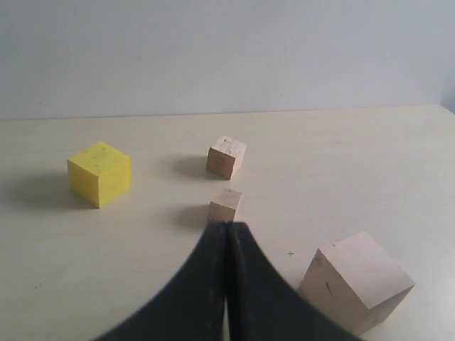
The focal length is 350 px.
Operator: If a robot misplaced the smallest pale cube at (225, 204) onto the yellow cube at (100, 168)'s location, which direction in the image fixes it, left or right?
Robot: Right.
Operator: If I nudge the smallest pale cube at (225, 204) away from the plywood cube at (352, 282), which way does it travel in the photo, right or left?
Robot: Left.
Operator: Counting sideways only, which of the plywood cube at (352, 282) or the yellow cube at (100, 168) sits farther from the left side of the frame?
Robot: The plywood cube.
